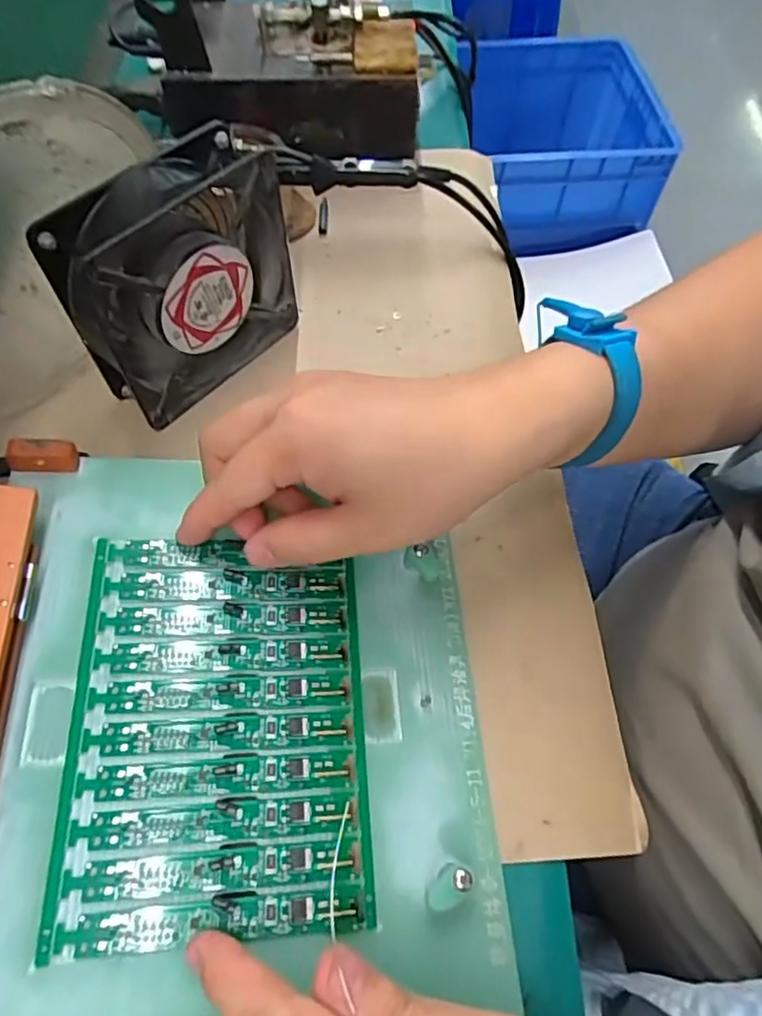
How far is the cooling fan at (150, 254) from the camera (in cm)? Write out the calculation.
Opposite edges: (52, 291), (276, 164)
Physical span: about 14.2 cm
Apparent span = sqrt((276 - 52)^2 + (291 - 164)^2) = 257 px
Focal length: about 630 px
Depth = focal length * physical span / apparent span = 630 * 14.2 / 257 = 34.8 cm
